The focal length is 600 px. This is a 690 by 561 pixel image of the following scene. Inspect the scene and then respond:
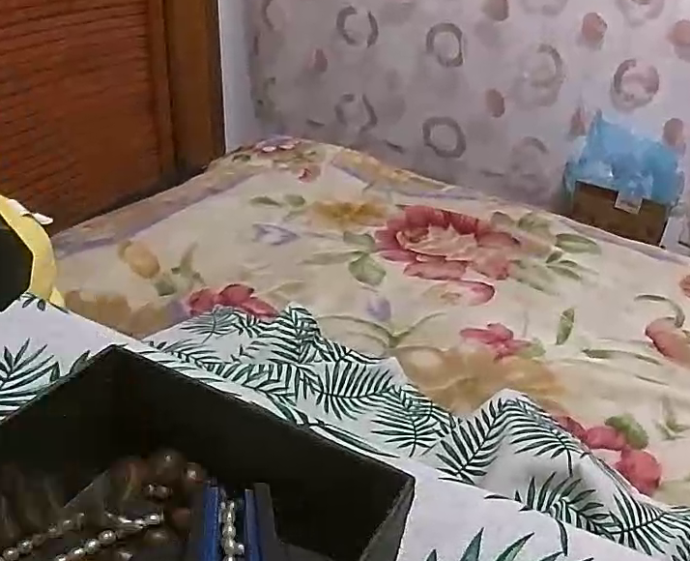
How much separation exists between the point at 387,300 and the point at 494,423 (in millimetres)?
367

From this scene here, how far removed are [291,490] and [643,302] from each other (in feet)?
3.16

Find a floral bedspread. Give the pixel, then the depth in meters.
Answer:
(476, 284), 0.979 meters

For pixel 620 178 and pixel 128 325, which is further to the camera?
pixel 620 178

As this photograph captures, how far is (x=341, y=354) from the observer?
72.2 centimetres

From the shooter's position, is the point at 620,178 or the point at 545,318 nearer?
the point at 545,318

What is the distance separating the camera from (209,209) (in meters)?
1.08

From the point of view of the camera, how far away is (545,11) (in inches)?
66.61

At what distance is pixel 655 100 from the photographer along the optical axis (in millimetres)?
1657

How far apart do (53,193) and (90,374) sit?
3.180 feet

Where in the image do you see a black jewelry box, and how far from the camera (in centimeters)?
[129,400], 21.4 centimeters

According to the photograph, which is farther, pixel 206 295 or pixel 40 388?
pixel 206 295

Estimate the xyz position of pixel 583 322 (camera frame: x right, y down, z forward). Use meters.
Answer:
(0.389, 0.057, 0.911)

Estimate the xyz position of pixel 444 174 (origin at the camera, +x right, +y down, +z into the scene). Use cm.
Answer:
(35.6, -37.5, 207.1)

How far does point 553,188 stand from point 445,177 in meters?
0.38

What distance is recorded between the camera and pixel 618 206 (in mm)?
1605

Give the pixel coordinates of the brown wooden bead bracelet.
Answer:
(3,555)

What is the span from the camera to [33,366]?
0.29 m

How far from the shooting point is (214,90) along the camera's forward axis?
7.142ft

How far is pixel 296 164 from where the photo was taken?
132.6 cm
